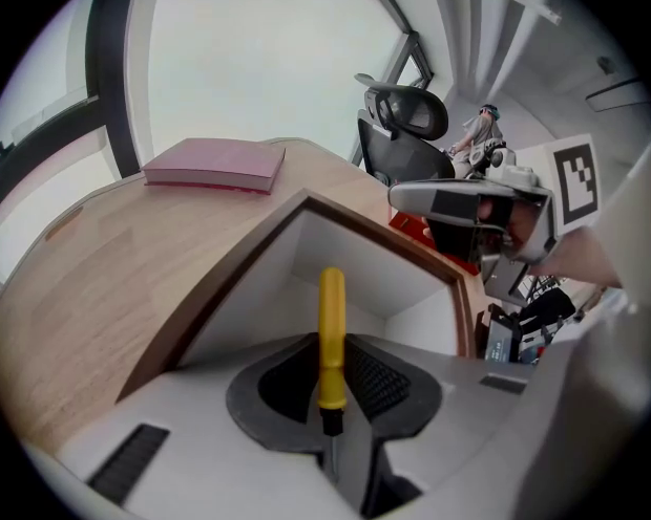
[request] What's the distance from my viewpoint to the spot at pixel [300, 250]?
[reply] The z-distance from the camera to the spot at pixel [300, 250] is 13 cm.
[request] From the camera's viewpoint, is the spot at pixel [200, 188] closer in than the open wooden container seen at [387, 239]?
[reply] no
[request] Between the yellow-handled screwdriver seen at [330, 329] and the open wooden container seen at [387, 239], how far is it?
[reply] Measured in 3D, the distance from the open wooden container seen at [387, 239] to the yellow-handled screwdriver seen at [330, 329] is 7 cm.
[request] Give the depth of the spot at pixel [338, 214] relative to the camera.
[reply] The camera is separated from the spot at pixel [338, 214] by 9 cm.
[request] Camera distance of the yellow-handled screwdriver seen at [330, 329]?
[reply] The camera sees the yellow-handled screwdriver seen at [330, 329] at a depth of 10 cm.
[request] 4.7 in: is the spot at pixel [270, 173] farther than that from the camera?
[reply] yes
